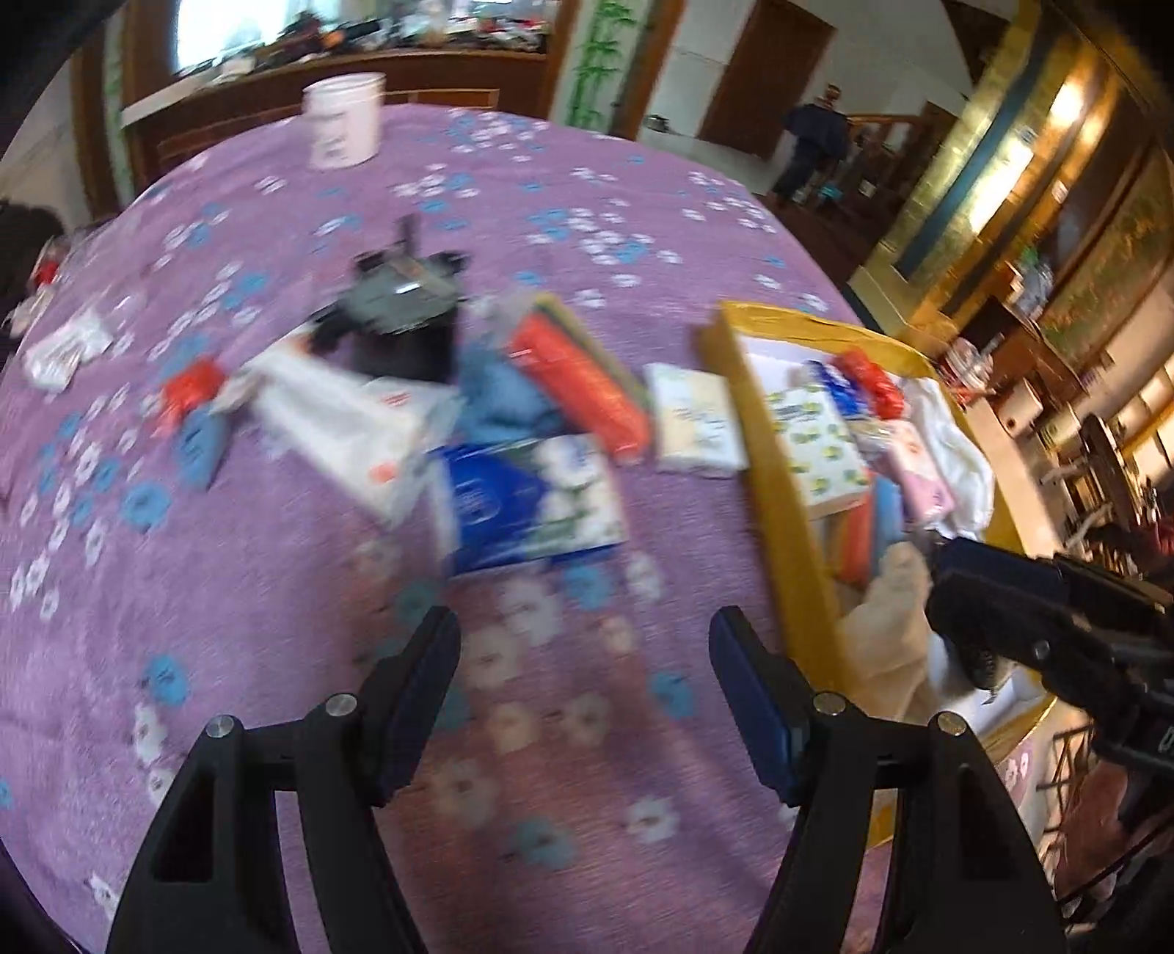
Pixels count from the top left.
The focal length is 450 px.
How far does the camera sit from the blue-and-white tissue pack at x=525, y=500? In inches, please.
7.0 in.
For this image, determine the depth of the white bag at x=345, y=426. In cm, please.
17.1 cm.
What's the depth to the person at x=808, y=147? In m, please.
2.027 m.
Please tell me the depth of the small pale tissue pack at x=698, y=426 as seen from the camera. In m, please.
0.230 m.
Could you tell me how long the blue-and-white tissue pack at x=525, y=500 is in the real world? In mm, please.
75 mm.
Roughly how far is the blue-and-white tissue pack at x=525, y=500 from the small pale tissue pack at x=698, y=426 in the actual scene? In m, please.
0.105 m.
